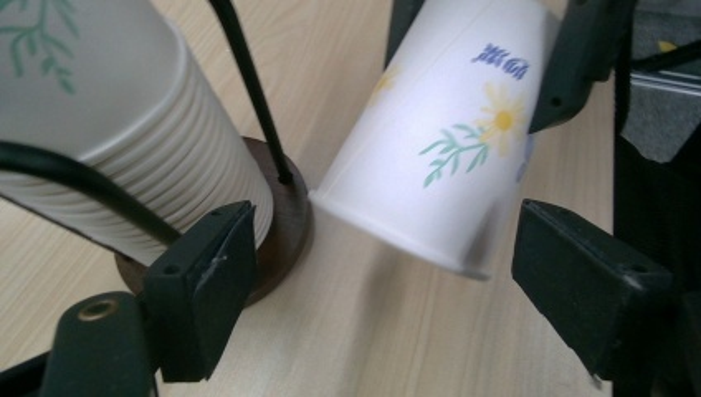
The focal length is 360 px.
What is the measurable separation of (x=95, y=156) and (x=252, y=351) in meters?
0.118

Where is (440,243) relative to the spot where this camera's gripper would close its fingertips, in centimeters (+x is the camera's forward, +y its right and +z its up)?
(-1.7, 1.4, -0.5)

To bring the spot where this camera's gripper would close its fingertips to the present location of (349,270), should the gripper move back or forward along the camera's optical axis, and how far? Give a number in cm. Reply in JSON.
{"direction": "forward", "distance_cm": 7.6}

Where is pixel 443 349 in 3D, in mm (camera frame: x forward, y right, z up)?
(169, 44, -71)

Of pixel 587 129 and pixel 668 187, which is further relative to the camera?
pixel 668 187

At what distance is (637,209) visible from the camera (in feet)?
0.787

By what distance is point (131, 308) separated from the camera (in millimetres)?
62

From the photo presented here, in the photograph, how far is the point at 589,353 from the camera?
6.2 centimetres

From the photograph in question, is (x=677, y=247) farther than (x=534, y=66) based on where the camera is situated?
Yes

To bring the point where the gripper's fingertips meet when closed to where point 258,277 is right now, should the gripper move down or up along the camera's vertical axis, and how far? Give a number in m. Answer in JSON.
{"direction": "down", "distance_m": 0.031}

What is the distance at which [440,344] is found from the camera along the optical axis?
0.558 feet

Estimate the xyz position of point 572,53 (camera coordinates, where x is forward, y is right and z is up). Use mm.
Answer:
(100, 62, 41)

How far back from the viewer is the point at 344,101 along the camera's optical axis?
9.74 inches

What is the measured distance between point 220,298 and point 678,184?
31.6 cm

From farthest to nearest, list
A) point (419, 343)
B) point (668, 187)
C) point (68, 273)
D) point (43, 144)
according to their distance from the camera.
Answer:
point (668, 187), point (68, 273), point (419, 343), point (43, 144)

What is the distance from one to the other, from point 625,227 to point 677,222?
0.119 feet

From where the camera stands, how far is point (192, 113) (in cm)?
11.3

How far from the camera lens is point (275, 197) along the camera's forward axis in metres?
0.199

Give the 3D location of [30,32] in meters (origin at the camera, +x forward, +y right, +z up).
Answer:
(0.072, -0.064, 0.033)

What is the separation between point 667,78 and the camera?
112.5 cm

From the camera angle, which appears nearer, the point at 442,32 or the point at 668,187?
the point at 442,32

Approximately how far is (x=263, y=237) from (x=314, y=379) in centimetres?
7.2

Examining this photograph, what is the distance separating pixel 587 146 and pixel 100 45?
0.812ft

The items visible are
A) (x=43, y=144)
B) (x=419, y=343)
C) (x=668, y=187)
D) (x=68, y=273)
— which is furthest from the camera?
(x=668, y=187)

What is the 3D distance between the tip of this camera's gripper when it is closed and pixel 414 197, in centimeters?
2.0

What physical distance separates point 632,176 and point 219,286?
0.290 metres

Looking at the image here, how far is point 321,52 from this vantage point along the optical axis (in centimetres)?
27.2
